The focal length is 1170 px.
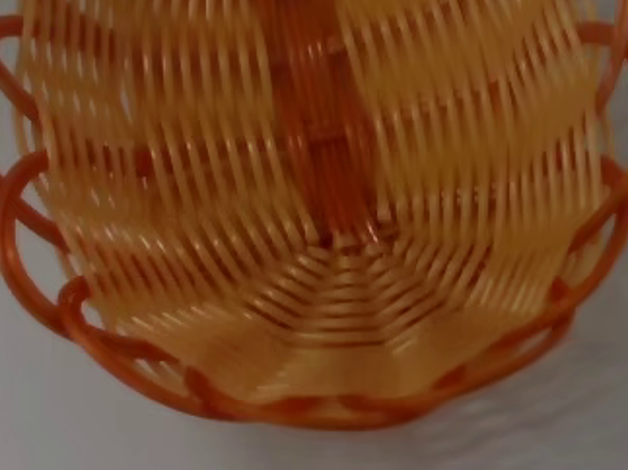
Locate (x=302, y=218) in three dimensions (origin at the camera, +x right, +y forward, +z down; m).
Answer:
(-0.002, 0.238, -0.003)

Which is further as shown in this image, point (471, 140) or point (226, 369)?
point (471, 140)

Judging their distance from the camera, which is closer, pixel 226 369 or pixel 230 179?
pixel 226 369

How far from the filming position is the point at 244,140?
0.246 metres

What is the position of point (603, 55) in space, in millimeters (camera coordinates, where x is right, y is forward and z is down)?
(57, 228, -36)

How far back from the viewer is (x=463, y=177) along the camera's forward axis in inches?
9.22

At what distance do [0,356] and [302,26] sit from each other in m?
0.092

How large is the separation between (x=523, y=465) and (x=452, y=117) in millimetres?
71

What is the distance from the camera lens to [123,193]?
23.1 cm

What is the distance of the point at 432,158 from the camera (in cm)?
23.9

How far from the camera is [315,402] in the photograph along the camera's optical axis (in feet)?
0.637

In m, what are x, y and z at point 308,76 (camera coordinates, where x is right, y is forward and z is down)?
(-0.001, 0.252, -0.034)

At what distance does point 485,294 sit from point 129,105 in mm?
83

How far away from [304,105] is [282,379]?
0.222 ft

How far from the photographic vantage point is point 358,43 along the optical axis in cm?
25.5

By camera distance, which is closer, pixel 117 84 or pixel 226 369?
pixel 226 369

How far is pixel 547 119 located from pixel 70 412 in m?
0.108

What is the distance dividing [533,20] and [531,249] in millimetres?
49

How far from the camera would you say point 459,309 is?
218mm

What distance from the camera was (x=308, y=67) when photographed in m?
0.253

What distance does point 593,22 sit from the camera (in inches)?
8.59
